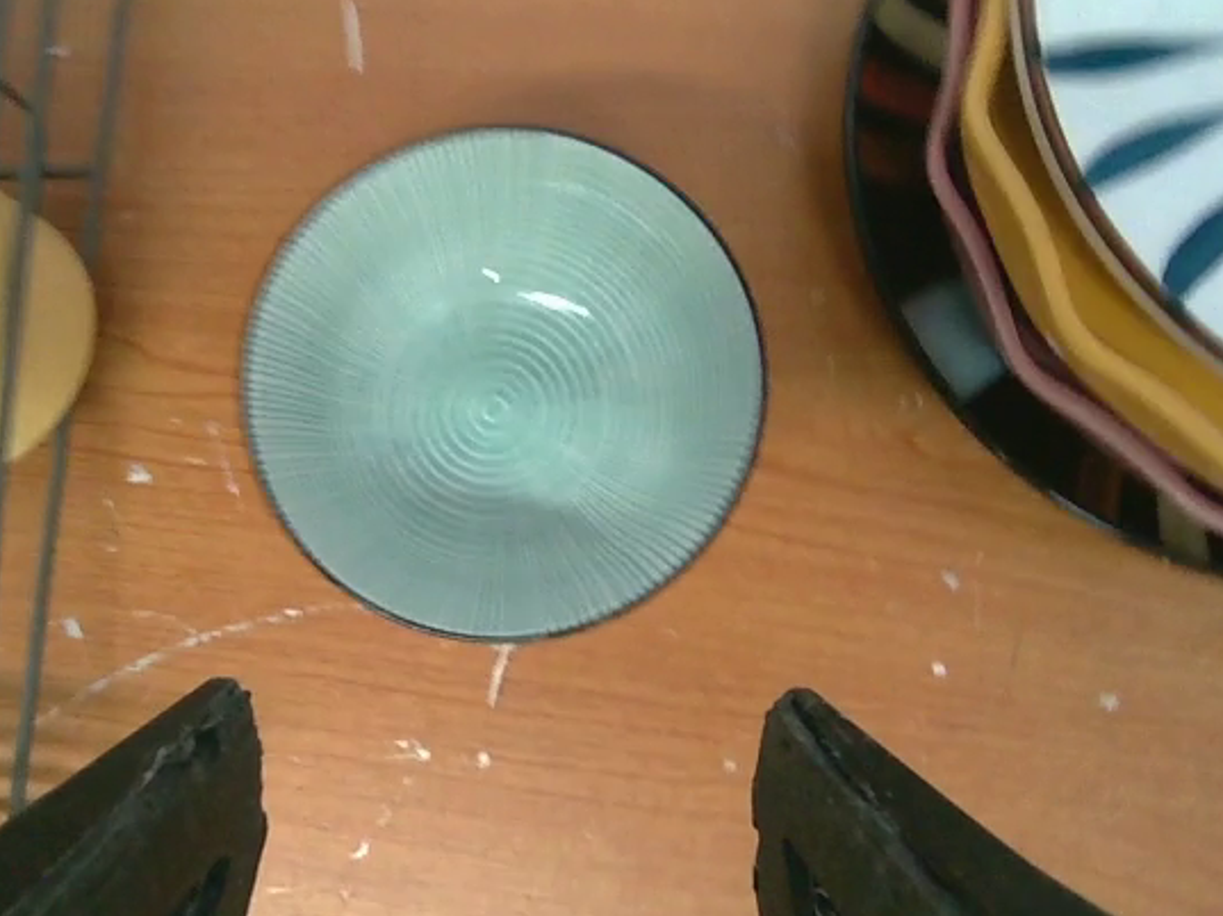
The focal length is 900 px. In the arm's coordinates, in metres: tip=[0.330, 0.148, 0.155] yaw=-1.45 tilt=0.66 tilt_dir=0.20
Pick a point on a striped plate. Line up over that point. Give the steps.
Striped plate: at (1142, 78)
Spot straight below the gripper: (545, 647)
Gap right in the image ≈ 0.127 m
Gap up in the image ≈ 0.117 m
Image right, in the arm's axes = (cos(yaw), sin(yaw)) = (cos(-1.45), sin(-1.45)) = (0.121, -0.993)
Image up, in the arm's axes = (-sin(yaw), cos(yaw)) = (0.993, 0.121)
Move = gap right × image right + gap up × image up = 0.127 × (0.121, -0.993) + 0.117 × (0.993, 0.121) = (0.132, -0.112) m
New position = tip + move = (0.330, 0.148) + (0.132, -0.112) = (0.462, 0.036) m
Distance to move = √(0.132² + (-0.112)²) = 0.173 m
Lined up to begin with (within 0.02 m)? 0.173 ≥ 0.02, so no
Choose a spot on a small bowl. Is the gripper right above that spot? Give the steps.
Small bowl: at (504, 381)
Spot straight below the gripper: (545, 647)
Gap right in the image ≈ -0.012 m
Gap up in the image ≈ 0.065 m
Image right, in the arm's axes = (cos(yaw), sin(yaw)) = (cos(-1.45), sin(-1.45)) = (0.121, -0.993)
Image up, in the arm's axes = (-sin(yaw), cos(yaw)) = (0.993, 0.121)
Move = gap right × image right + gap up × image up = -0.012 × (0.121, -0.993) + 0.065 × (0.993, 0.121) = (0.063, 0.020) m
New position = tip + move = (0.330, 0.148) + (0.063, 0.020) = (0.393, 0.168) m
Distance to move = √(0.063² + 0.020²) = 0.066 m
Lined up (within 0.02 m)? 0.066 ≥ 0.02, so no
